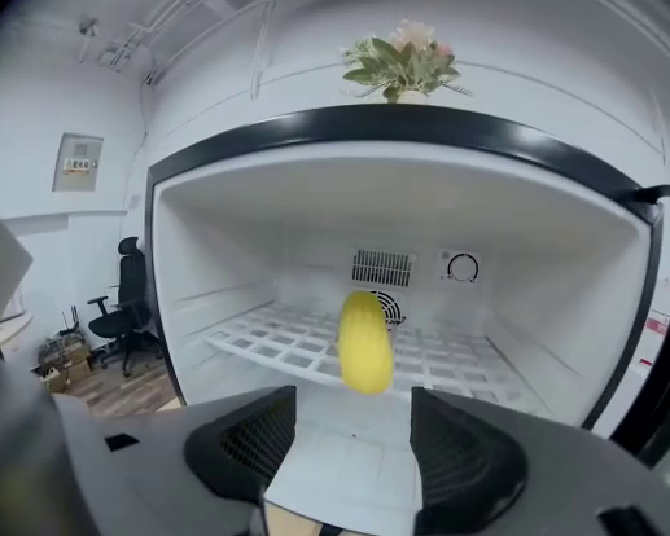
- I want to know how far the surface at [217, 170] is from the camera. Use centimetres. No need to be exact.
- In this image, the depth of the surface at [217, 170] is roughly 12 cm.
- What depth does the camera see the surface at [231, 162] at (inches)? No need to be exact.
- The surface at [231, 162] appears at a camera distance of 4 in.
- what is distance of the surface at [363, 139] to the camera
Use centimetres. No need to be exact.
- In this image, the depth of the surface at [363, 139] is roughly 8 cm.
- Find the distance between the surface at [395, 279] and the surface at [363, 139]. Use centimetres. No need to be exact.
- The distance separating the surface at [395, 279] and the surface at [363, 139] is roughly 23 cm.
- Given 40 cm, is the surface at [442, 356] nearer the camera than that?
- yes
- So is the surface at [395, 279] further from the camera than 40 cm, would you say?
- no
